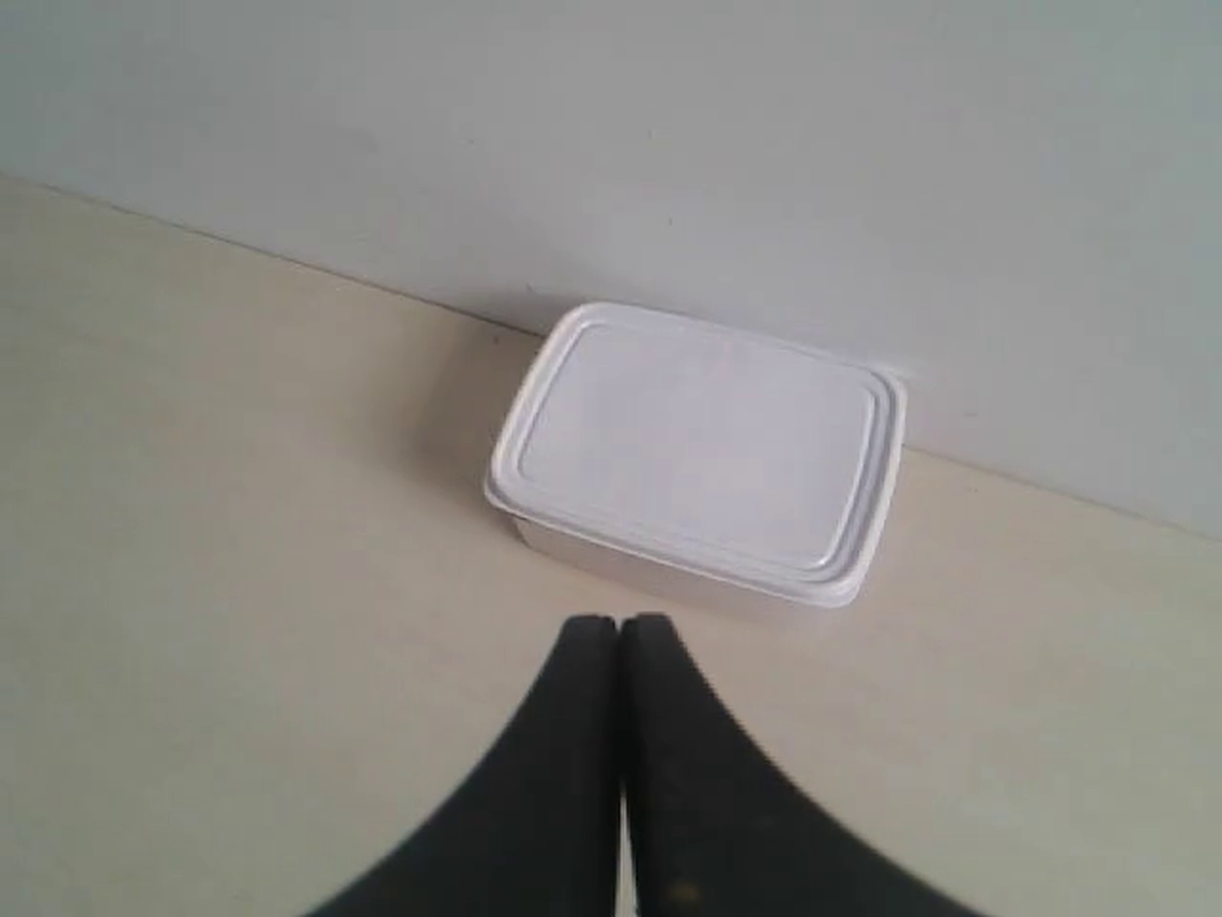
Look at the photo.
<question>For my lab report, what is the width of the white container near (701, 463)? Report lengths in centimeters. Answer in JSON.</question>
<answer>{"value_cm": 18.8}</answer>
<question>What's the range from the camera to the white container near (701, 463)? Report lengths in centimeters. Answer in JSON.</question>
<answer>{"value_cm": 45.0}</answer>
